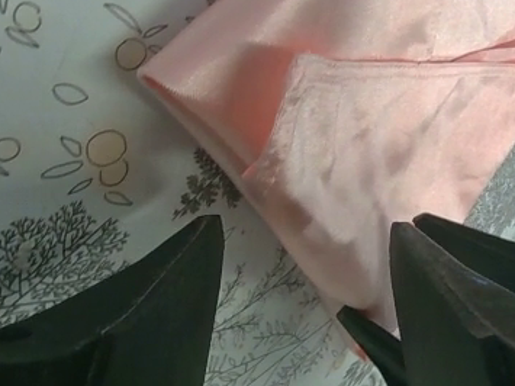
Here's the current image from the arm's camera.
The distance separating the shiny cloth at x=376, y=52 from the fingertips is 8.5 centimeters.
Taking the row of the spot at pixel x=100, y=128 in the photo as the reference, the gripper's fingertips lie below it.
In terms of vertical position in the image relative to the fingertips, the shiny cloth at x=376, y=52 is further up.
